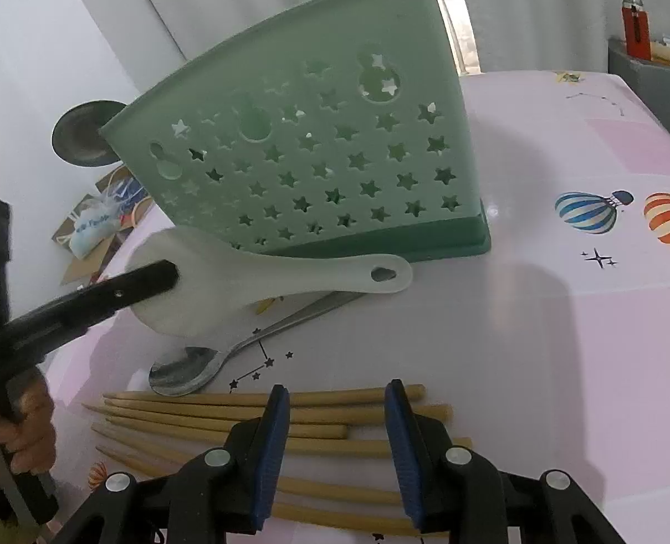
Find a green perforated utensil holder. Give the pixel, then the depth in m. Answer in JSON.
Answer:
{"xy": [315, 165], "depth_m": 0.158}

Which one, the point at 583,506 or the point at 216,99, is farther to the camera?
the point at 216,99

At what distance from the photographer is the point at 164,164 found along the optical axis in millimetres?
166

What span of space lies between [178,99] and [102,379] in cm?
23.1

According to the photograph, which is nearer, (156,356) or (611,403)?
(611,403)

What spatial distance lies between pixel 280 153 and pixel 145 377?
179 millimetres

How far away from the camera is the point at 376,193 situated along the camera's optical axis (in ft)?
0.543

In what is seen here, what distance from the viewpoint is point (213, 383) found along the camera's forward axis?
0.184m

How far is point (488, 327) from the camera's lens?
145 millimetres

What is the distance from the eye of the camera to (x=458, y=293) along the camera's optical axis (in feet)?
0.538

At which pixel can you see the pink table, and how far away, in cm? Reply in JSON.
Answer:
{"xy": [614, 365], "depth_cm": 10.6}

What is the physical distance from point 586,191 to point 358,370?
186 mm

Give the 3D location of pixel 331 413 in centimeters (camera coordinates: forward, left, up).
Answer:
(14.3, 0.2, -6.3)

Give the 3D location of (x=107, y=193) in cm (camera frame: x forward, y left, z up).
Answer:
(103.0, 82.8, 31.2)

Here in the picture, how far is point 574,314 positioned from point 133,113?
237 millimetres

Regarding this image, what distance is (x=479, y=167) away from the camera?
0.231 meters

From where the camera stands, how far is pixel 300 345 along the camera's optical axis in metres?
0.179

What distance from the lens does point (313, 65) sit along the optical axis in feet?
0.395

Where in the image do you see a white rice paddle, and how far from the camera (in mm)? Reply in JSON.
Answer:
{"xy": [254, 283], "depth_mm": 188}

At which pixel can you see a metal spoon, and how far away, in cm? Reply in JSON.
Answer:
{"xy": [204, 367], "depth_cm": 19.3}

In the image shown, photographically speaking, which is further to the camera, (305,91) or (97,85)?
(97,85)
